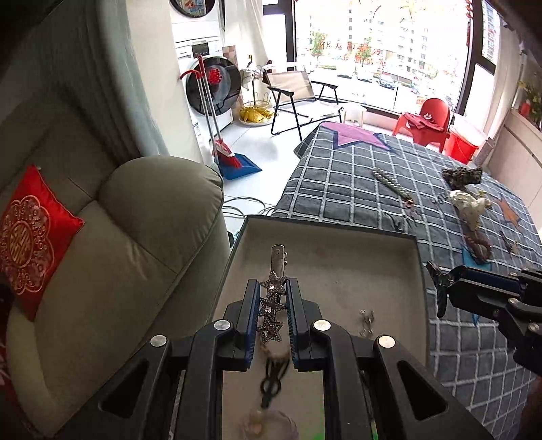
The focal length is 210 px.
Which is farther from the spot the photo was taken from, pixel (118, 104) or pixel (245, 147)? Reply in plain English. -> In terms of distance to the camera, between pixel (118, 104) and pixel (245, 147) the larger belongs to pixel (245, 147).
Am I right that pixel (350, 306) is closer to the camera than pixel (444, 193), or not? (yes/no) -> Yes.
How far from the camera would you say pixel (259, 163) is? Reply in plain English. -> Pixel (259, 163) lies at roughly 133.3 centimeters from the camera.
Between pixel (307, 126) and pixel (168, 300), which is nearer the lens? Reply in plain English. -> Between pixel (168, 300) and pixel (307, 126), the one closer to the camera is pixel (168, 300).
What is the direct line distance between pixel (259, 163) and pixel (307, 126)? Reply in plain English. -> The segment joining pixel (259, 163) and pixel (307, 126) has a length of 48.1 centimeters.
